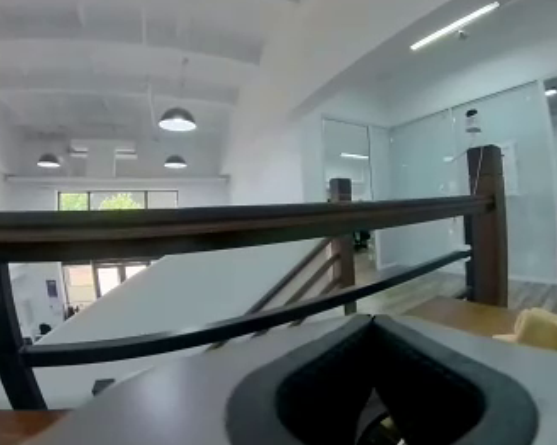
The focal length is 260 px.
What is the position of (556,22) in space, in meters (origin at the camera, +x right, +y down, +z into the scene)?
(2.809, -2.209, 1.165)

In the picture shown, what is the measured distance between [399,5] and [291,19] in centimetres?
199.8

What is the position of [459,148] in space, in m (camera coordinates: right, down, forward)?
(2.301, -0.958, 2.664)

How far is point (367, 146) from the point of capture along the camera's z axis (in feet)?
12.173

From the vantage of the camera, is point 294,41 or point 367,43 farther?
point 294,41

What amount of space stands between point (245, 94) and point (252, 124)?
2.703 ft

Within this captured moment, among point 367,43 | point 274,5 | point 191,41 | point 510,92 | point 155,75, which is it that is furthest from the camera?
point 155,75

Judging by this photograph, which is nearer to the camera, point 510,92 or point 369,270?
point 510,92

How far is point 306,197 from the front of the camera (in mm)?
3264

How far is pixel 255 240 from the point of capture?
0.523m

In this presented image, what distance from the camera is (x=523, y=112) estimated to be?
5.966 ft

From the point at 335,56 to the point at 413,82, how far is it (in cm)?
208.6

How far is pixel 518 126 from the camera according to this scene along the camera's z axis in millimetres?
1905

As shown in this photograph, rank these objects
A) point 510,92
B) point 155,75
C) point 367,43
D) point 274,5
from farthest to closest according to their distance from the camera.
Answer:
point 155,75
point 274,5
point 510,92
point 367,43

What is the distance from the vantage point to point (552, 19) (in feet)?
3.881

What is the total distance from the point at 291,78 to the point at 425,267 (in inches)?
107.30

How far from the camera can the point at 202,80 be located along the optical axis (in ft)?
14.553

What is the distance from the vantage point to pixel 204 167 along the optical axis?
20.427 feet

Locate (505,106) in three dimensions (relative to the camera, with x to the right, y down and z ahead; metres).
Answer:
(2.567, -1.373, 2.007)

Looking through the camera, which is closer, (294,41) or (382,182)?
(294,41)

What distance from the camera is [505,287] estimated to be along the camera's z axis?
95.3 cm

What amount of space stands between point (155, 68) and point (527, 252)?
5.958 m

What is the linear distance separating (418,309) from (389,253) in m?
3.416
